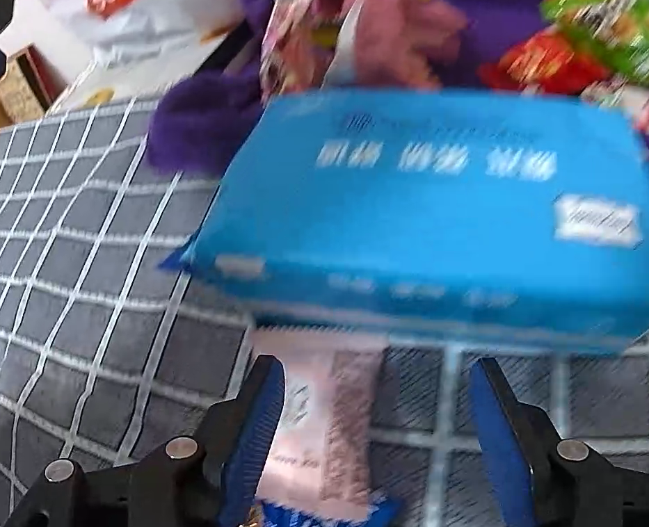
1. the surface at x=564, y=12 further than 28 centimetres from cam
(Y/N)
N
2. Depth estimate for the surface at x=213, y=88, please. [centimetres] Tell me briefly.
I'd estimate 25.4 centimetres.
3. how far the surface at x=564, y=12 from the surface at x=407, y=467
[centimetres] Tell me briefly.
Around 24.3 centimetres, point to point.
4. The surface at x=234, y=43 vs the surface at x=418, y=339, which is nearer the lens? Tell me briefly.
The surface at x=418, y=339 is in front.
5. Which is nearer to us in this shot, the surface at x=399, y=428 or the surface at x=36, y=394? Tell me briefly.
The surface at x=399, y=428.
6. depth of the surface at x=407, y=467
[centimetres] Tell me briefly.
Roughly 13.7 centimetres.
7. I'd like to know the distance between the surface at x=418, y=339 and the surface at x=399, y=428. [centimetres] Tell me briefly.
Straight line: 3.6 centimetres.
